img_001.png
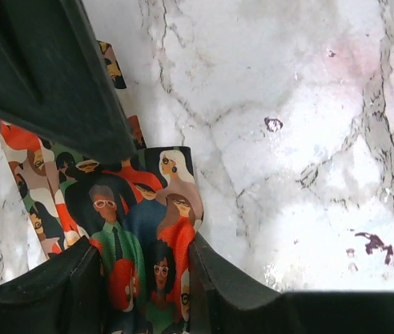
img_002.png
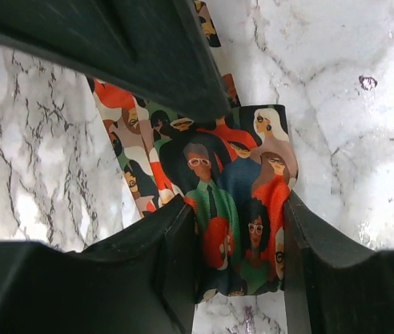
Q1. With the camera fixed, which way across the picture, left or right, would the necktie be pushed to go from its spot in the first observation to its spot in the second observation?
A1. right

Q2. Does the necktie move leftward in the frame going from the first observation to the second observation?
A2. no

